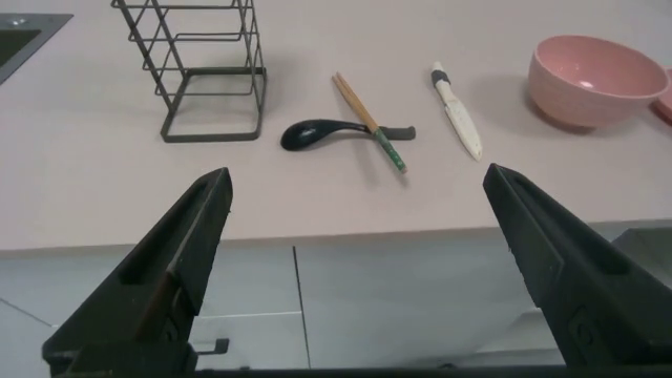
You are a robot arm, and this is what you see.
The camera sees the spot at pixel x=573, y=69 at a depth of 48.1 cm.
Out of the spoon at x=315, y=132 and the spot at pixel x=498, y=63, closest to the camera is the spoon at x=315, y=132.
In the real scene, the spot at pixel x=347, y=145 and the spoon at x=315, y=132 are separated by 4.2 cm, point to point.
